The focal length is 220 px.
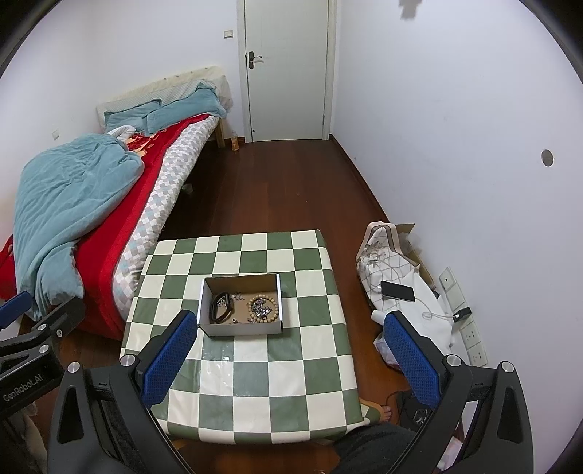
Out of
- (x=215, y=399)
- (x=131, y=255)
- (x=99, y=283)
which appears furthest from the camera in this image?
(x=131, y=255)

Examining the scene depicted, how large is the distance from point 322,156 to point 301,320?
73.31 inches

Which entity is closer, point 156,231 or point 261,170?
point 156,231

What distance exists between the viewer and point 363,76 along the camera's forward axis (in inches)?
47.93

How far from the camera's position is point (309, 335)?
18.80 inches

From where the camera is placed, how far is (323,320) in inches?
19.75

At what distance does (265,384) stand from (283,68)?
7.791 feet

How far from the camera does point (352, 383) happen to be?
398mm

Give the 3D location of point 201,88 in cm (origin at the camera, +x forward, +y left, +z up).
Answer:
(160.8, 84.2, 151.0)

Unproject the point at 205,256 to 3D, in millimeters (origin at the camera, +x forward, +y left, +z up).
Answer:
(628, 248, -26)

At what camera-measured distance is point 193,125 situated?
55.68 inches

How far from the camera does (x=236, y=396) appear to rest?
14.89 inches

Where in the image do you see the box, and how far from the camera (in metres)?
(241, 330), 0.449 metres

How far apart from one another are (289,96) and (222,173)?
41.82 inches

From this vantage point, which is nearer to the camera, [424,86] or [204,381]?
[204,381]

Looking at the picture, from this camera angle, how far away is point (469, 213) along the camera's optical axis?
2.023ft

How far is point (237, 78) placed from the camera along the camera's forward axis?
168.9 centimetres

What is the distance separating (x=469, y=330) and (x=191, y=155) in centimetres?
162.9
